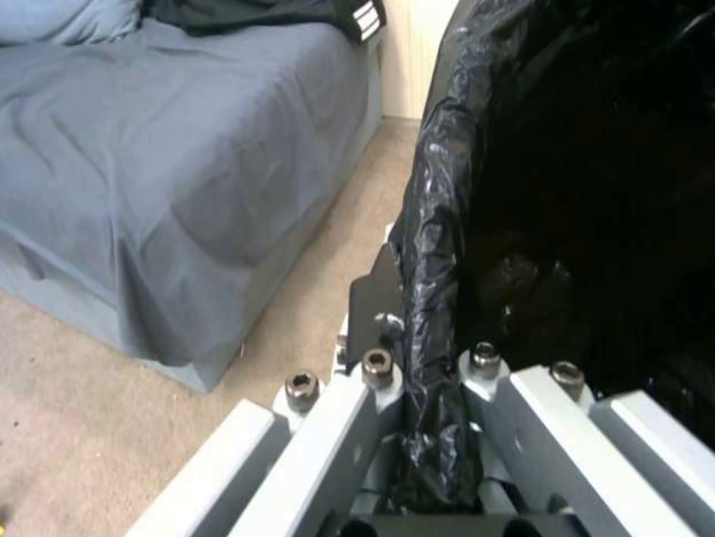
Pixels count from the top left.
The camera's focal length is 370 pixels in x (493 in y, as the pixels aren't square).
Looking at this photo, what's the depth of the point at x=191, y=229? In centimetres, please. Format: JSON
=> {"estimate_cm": 45.0}
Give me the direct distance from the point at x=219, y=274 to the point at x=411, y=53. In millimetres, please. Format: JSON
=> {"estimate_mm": 695}
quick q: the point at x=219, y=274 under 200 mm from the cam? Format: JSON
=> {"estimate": false}
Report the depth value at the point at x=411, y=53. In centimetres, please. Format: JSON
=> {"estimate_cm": 94.8}
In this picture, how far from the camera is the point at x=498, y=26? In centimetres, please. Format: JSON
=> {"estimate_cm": 13.1}
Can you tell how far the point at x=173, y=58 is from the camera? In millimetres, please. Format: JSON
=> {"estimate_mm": 703}
